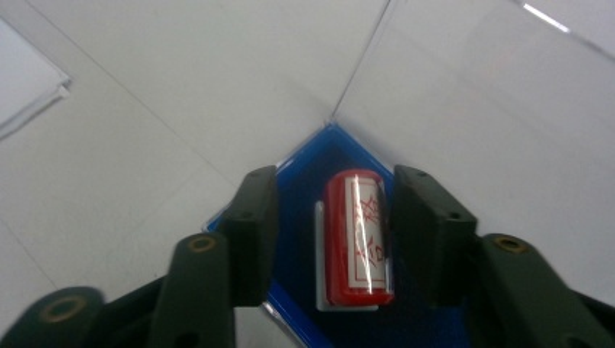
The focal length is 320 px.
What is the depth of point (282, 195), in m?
0.151
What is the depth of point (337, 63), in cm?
20.2
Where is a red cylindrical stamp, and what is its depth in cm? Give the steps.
Position in the image: (357, 255)
Edges: (354, 170), (359, 304)
Span in pixels = sqrt((359 - 354)**2 + (304 - 170)**2) = 134 px
Physical span ~ 4.1 cm
Distance = focal length * physical span / span in pixels = 320 * 4.1 / 134 = 9.8 cm
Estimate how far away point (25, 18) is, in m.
0.213
